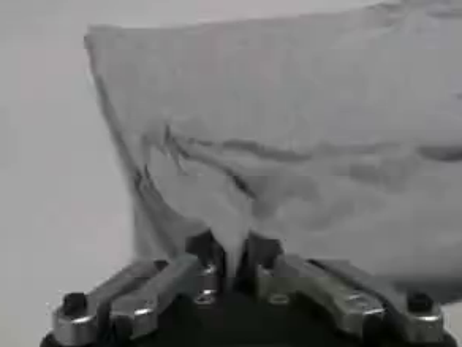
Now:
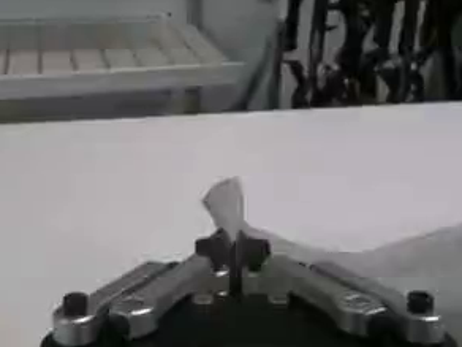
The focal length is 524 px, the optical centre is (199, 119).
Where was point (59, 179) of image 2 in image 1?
out of view
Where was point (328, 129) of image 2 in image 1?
out of view
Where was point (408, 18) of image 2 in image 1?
out of view
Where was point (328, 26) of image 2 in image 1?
out of view
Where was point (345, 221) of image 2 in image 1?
[282, 14]
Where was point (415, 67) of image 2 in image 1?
out of view
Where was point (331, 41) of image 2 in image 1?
out of view
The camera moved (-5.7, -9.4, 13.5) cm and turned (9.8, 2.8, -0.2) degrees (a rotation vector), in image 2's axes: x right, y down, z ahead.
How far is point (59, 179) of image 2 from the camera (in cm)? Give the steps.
Same point in image 1: out of view, so can't triangulate
Depth by eye ≈ 44.6 cm
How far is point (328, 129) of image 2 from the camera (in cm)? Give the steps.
Same point in image 1: out of view, so can't triangulate
Depth by eye ≈ 57.5 cm
